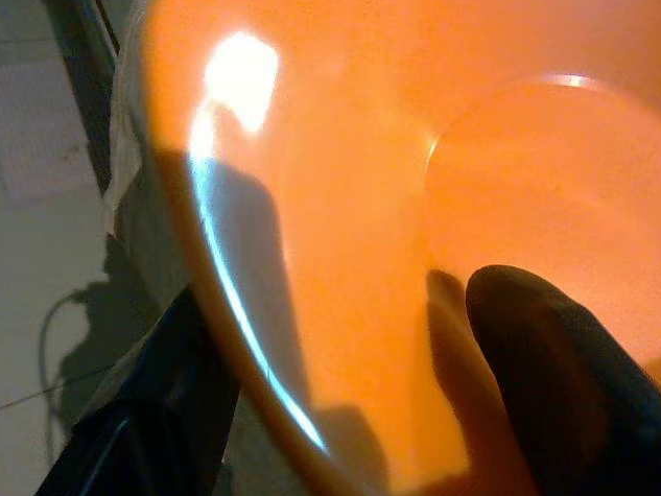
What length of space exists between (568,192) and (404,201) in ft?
0.174

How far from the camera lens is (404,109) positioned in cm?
11.3

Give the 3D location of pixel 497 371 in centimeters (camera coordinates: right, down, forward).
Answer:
(3.5, 2.6, 8.8)

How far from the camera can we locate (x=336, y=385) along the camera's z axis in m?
0.073

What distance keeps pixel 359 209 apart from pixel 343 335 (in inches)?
1.24

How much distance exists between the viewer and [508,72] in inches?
5.03

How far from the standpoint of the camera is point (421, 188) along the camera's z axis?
112 mm

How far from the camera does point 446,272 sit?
4.18 inches

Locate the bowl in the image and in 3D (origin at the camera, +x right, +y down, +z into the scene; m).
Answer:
(361, 207), at (0.007, -0.009, 0.098)

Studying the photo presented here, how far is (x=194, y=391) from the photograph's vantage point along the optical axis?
2.49 inches

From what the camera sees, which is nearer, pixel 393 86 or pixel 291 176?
pixel 291 176

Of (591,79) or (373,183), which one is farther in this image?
(591,79)

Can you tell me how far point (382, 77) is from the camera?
0.107 m

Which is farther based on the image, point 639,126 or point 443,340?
point 639,126

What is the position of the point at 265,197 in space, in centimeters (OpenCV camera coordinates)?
(-1.2, -0.9, 7.8)

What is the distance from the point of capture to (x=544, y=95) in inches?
5.16

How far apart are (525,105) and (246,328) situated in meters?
0.111
